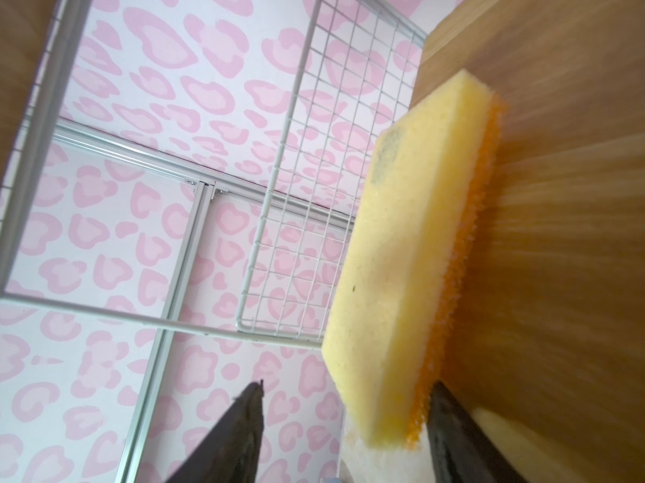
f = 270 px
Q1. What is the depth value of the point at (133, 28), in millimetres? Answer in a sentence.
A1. From the lens, the point at (133, 28) is about 333 mm away.

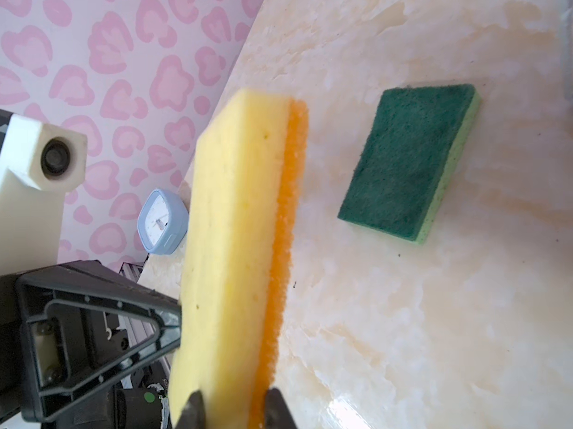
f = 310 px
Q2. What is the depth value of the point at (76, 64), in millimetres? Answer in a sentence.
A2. From the lens, the point at (76, 64) is about 458 mm away.

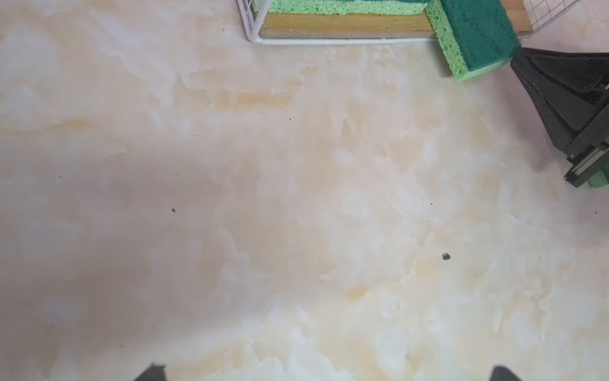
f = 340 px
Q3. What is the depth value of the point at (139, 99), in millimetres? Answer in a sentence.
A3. From the lens, the point at (139, 99) is about 197 mm away.

